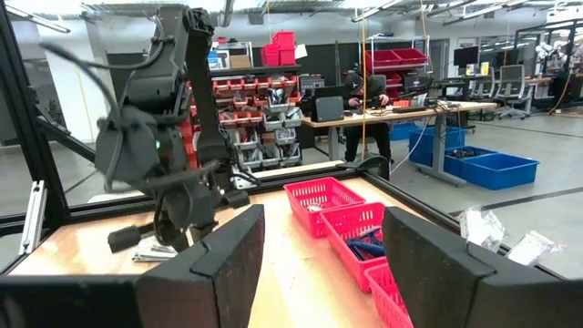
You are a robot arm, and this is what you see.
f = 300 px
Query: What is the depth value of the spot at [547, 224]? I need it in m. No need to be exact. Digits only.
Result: 2.0
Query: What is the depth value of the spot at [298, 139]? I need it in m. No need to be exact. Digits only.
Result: 2.5
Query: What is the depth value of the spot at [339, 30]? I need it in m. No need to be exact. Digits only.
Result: 5.0
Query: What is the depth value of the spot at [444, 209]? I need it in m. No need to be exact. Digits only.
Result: 2.4
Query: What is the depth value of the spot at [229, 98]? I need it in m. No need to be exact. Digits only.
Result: 2.2
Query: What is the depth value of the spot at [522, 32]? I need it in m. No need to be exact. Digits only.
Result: 4.9
